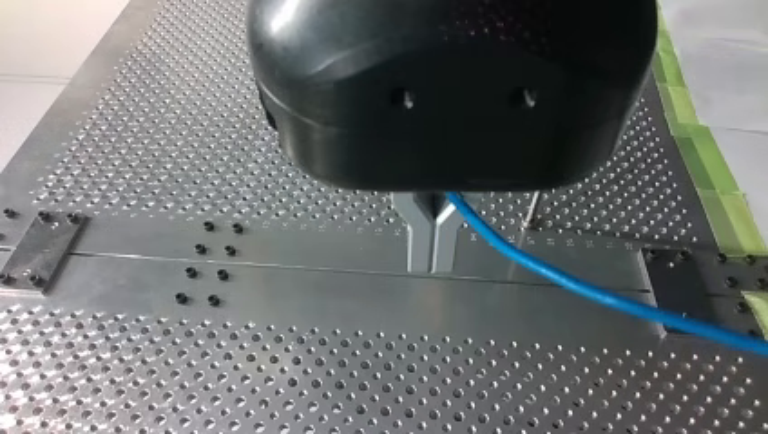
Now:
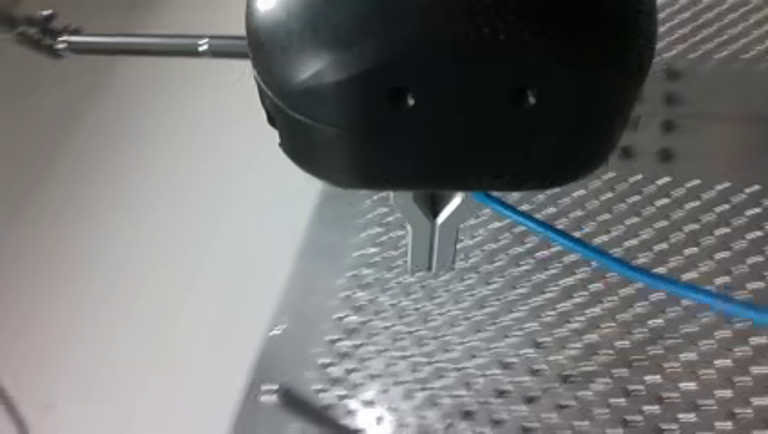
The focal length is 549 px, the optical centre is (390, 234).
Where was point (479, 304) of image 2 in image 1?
out of view
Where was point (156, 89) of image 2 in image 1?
out of view
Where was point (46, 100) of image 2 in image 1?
out of view
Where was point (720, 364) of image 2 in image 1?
out of view
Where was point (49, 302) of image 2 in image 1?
out of view
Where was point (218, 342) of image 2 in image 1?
out of view
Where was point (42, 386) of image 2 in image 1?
out of view
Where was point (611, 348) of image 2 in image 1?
out of view
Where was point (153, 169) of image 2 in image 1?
out of view
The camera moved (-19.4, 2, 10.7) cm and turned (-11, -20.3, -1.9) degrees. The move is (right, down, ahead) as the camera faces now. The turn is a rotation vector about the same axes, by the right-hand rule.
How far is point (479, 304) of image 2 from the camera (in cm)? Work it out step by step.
Same point in image 1: out of view, so can't triangulate
Depth by eye ≈ 41.4 cm
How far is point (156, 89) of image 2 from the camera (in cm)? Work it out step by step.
Same point in image 1: out of view, so can't triangulate
Depth by eye ≈ 65.8 cm
